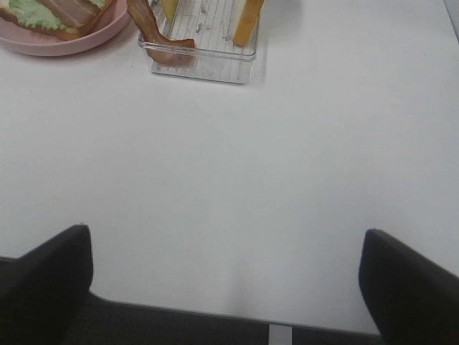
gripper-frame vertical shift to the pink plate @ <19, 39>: 5.1 cm up
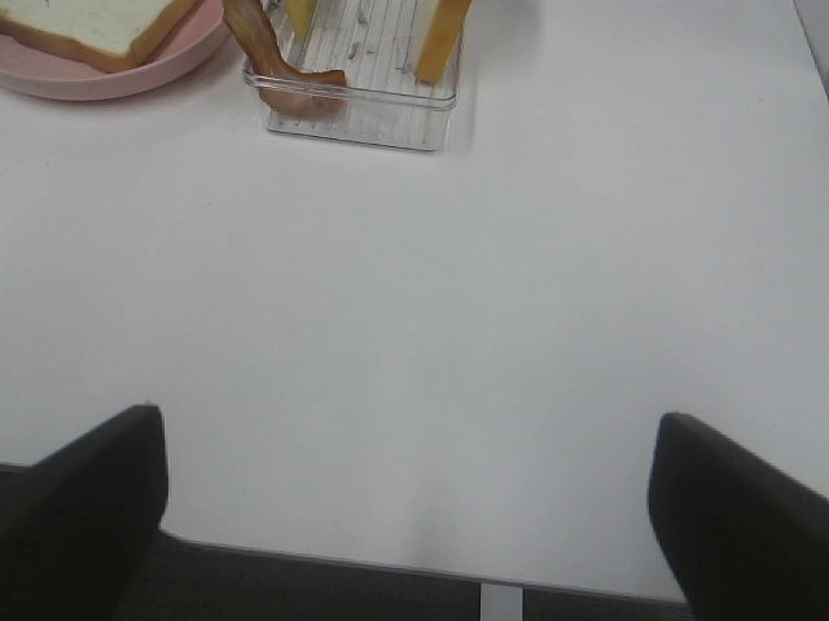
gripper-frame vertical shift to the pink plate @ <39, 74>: 4.9 cm up
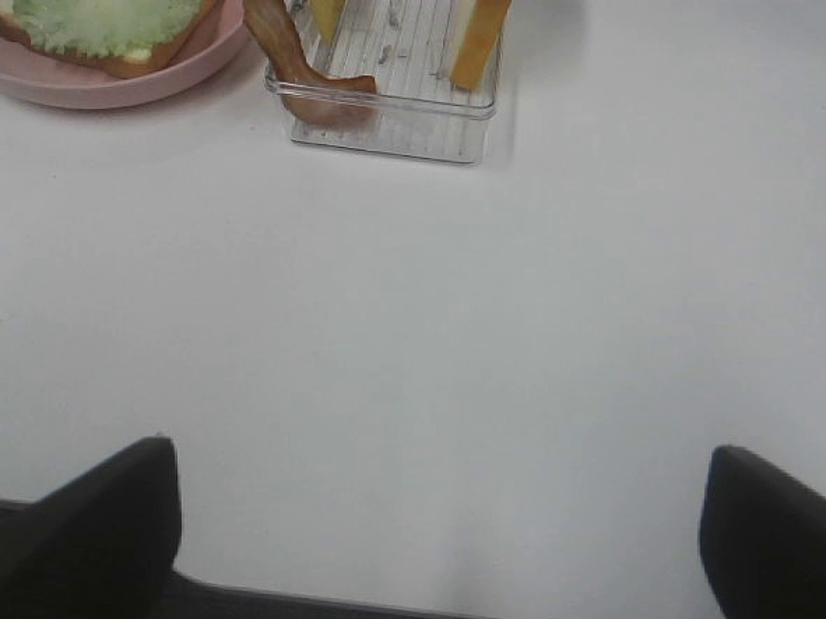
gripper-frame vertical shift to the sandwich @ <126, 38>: 7.3 cm up
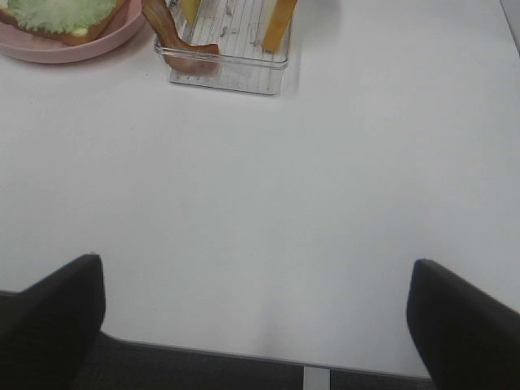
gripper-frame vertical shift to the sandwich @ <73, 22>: 7.3 cm up
